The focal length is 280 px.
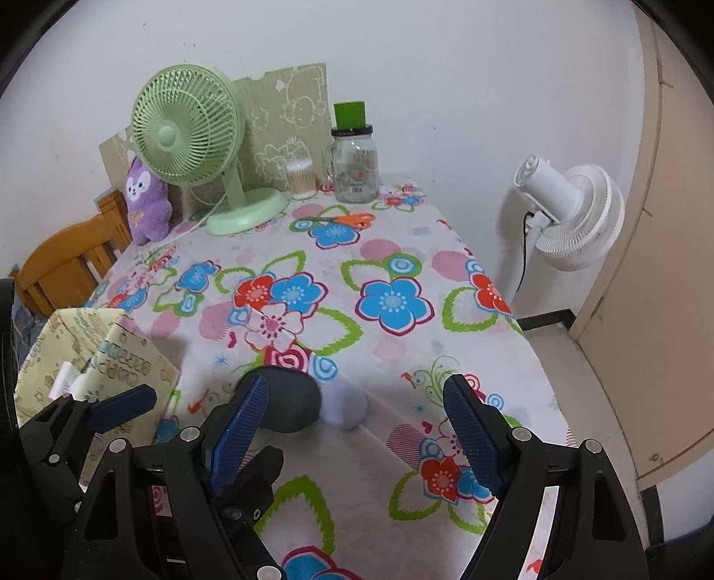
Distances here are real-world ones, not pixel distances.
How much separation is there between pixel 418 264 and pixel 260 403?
0.897ft

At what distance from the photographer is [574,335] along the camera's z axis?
3.305 feet

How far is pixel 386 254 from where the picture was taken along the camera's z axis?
353mm

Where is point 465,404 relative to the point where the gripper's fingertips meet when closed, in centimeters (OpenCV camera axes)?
(4.0, 0.0, -3.8)

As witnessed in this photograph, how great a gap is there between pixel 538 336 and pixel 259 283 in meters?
1.236

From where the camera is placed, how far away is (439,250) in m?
0.352

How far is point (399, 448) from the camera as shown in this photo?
0.594ft

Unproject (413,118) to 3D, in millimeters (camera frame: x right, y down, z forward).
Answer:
(128, -407, 488)

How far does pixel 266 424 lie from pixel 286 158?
54.1 cm

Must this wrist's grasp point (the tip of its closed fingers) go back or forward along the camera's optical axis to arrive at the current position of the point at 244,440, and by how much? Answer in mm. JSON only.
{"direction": "back", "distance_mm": 44}

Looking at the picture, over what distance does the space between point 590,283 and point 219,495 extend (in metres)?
1.370

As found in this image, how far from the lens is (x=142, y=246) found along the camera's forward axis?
19.28 inches

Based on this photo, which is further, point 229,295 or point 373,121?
point 373,121

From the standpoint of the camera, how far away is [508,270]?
81.5cm

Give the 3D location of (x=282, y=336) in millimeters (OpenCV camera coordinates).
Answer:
(-72, 31, 267)

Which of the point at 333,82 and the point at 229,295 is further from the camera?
the point at 333,82

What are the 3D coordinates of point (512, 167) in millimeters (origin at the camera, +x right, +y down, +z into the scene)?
(414, -362, 569)

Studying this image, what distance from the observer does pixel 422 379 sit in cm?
22.1

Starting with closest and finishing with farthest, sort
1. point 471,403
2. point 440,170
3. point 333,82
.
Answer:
1. point 471,403
2. point 333,82
3. point 440,170

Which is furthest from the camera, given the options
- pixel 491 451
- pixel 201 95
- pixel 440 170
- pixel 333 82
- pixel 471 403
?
pixel 440 170

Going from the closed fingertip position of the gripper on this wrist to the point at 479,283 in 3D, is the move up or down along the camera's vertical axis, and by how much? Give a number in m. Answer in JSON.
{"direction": "up", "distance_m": 0.062}

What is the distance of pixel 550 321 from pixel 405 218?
3.631ft

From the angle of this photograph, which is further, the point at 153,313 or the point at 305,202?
the point at 305,202

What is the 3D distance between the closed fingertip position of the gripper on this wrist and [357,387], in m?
0.096

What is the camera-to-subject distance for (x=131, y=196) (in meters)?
0.422

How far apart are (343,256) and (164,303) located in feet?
0.867

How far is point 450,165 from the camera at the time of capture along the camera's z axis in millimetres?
570
